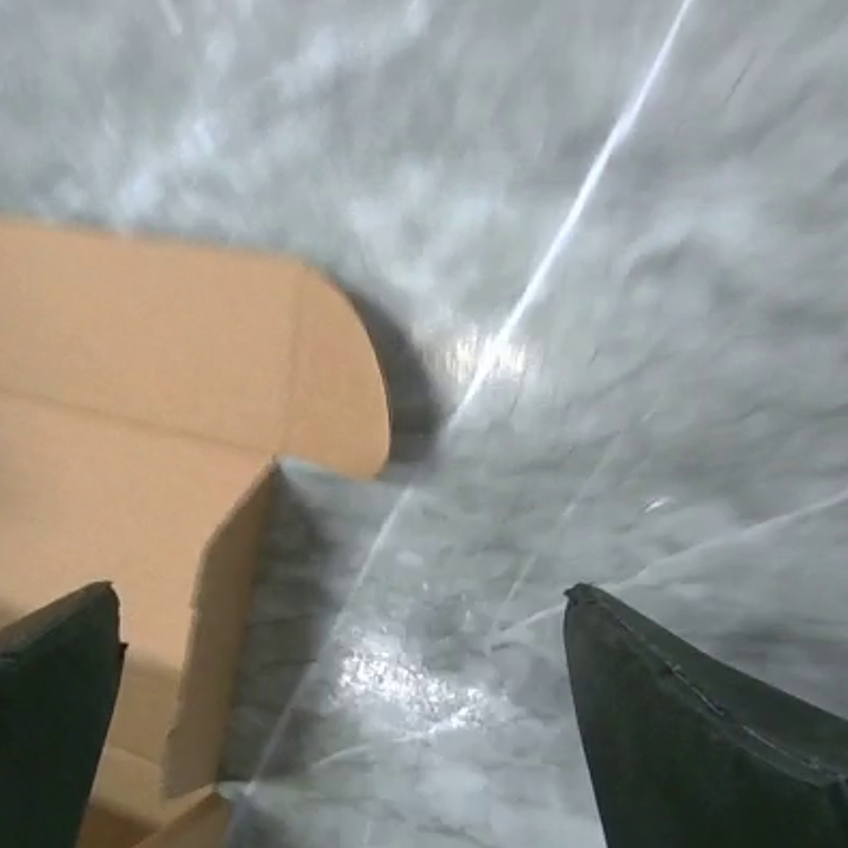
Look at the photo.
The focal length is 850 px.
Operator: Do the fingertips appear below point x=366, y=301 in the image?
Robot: Yes.
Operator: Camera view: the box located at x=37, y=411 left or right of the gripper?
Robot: I'm going with left.
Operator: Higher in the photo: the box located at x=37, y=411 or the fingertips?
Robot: The box located at x=37, y=411 is higher in the photo.
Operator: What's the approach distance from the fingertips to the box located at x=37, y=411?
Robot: Roughly 3.8 in ahead of the tips.
